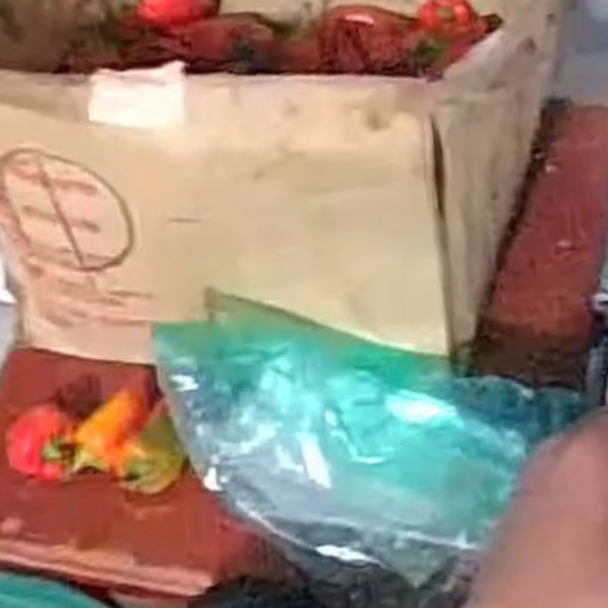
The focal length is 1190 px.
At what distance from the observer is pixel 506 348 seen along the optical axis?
791 mm

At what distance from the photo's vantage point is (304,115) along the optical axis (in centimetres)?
59.4

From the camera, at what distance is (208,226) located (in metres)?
0.662

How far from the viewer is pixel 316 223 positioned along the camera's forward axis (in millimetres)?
682

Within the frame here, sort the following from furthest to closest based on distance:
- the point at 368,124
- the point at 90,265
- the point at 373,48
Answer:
1. the point at 373,48
2. the point at 90,265
3. the point at 368,124

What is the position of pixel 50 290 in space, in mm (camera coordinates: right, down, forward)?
(-163, -10, 777)

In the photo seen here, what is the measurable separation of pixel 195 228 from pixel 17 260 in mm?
166

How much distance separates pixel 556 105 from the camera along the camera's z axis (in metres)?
0.954

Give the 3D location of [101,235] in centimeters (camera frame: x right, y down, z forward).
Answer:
(-11.8, -4.0, 70.0)

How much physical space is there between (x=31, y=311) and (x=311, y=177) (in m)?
0.271

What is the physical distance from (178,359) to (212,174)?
0.328 feet

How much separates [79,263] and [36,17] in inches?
9.01

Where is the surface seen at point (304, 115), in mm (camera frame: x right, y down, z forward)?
(0, -95, 594)

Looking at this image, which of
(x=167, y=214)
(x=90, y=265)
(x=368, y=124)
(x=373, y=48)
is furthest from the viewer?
(x=373, y=48)

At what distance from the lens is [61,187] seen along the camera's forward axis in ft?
2.218

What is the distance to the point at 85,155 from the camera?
648mm

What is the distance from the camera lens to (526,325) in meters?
0.792

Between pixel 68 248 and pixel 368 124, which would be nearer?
pixel 368 124

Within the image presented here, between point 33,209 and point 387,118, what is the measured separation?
0.235m

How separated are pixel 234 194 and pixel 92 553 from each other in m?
0.257

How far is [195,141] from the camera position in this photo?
61.7cm

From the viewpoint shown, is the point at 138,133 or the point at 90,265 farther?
the point at 90,265

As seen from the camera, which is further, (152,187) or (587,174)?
(587,174)
